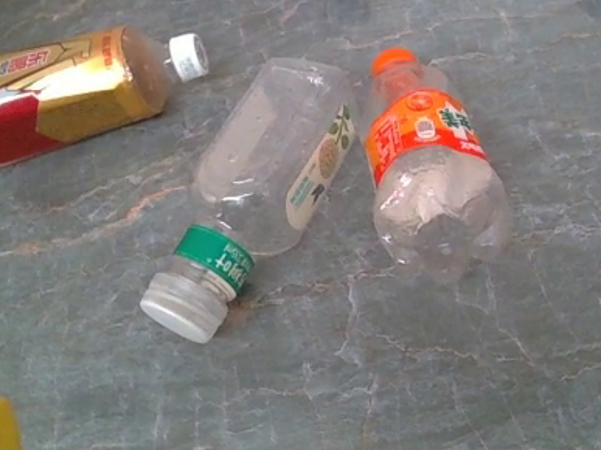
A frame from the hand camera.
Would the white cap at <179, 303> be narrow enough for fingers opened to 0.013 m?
No.
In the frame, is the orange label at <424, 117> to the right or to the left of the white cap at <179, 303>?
right
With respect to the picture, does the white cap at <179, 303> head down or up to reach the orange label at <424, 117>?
up
